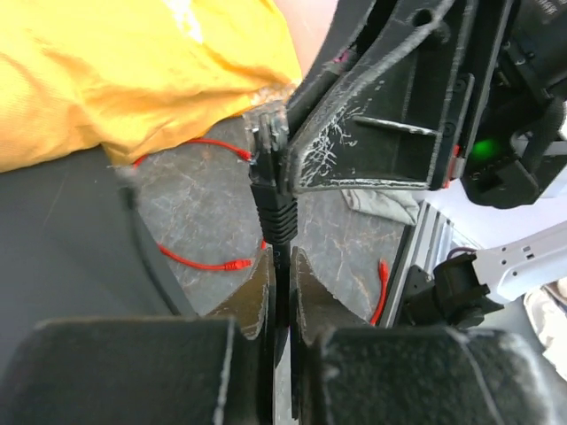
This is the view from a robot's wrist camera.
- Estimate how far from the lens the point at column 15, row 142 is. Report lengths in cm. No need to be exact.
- 32 cm.
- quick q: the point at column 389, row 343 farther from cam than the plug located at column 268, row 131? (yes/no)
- No.
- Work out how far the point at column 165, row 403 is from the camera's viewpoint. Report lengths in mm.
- 29 mm.
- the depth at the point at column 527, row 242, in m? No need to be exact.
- 0.42 m.
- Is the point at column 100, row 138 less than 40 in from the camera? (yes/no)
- Yes.
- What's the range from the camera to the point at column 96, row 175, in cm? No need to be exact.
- 39 cm.
